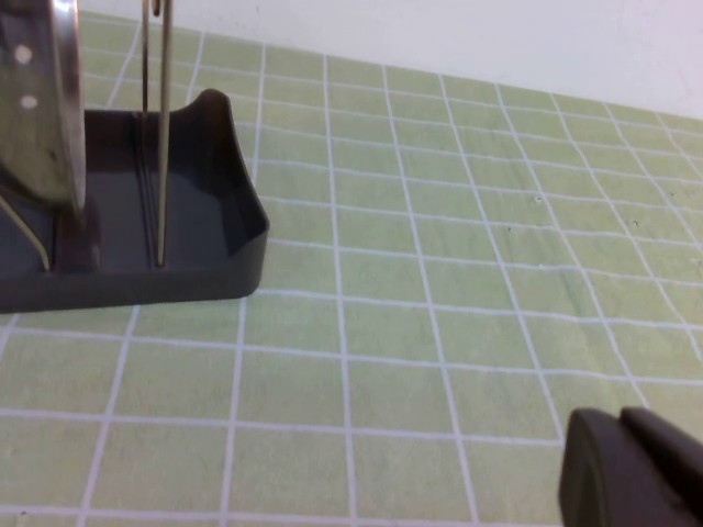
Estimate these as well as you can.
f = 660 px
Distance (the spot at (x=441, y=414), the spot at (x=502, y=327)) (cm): 8.0
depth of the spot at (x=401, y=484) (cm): 29.2
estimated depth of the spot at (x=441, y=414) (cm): 32.5
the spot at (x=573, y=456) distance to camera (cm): 11.1
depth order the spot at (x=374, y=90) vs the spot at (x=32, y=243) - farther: spot at (x=374, y=90)
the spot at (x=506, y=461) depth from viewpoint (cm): 31.3
